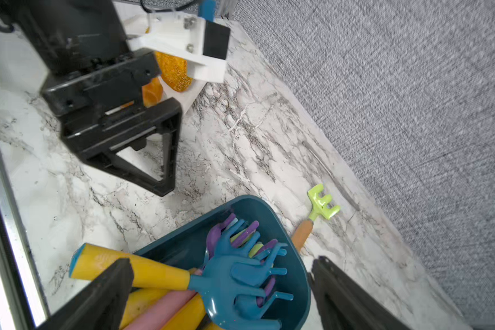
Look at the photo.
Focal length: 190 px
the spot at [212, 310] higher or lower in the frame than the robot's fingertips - lower
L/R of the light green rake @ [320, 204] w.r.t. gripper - right
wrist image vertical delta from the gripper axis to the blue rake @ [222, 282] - 4.9 inches down
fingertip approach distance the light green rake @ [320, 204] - 11.5 inches
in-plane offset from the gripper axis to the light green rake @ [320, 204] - 8.9 inches right / 7.5 inches down
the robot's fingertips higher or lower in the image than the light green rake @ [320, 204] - lower
